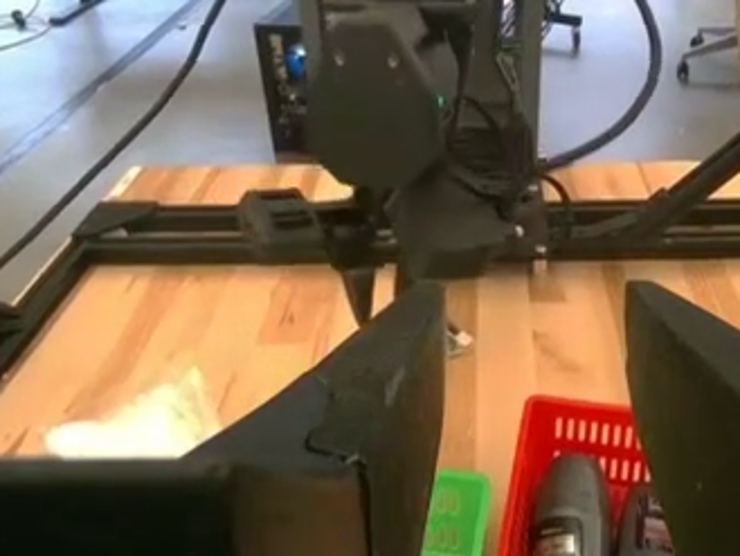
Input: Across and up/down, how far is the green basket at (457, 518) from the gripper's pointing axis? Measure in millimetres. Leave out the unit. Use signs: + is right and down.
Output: (-22, 244)
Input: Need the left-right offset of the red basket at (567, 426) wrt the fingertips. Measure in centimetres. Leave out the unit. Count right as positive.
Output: 4
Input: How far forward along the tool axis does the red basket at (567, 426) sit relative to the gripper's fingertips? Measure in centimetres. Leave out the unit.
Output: 27
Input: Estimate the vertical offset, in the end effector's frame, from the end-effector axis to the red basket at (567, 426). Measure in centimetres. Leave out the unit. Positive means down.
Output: 24
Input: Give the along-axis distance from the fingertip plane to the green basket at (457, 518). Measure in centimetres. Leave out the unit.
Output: 21
